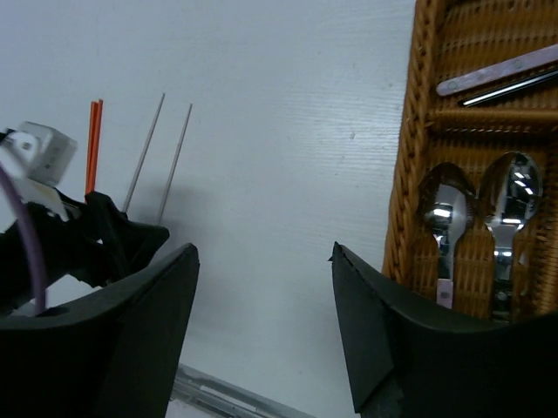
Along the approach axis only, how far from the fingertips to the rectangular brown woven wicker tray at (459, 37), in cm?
about 21.2 centimetres

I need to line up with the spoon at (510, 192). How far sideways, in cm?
right: 17.7 centimetres

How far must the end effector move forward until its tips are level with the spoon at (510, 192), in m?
about 0.090 metres

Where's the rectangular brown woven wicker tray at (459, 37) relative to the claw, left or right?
right

